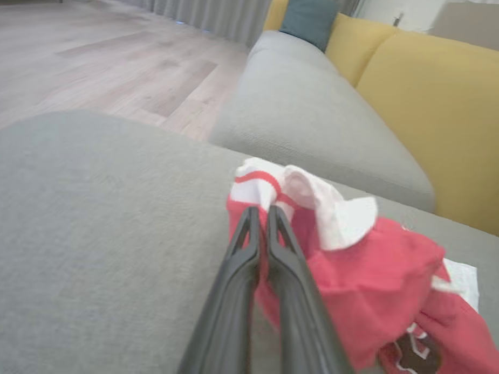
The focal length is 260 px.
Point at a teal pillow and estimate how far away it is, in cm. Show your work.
Location: (313, 9)
Edge pixels: (286, 9), (331, 24)
Size in the image = sqrt((331 - 286)^2 + (24 - 9)^2) = 47 px
True size ≈ 42.9 cm
Distance from the camera = focal length * true size / size in the image = 260 * 42.9 / 47 = 237.3 cm
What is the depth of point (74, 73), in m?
1.237
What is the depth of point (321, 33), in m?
2.361
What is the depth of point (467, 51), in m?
0.772
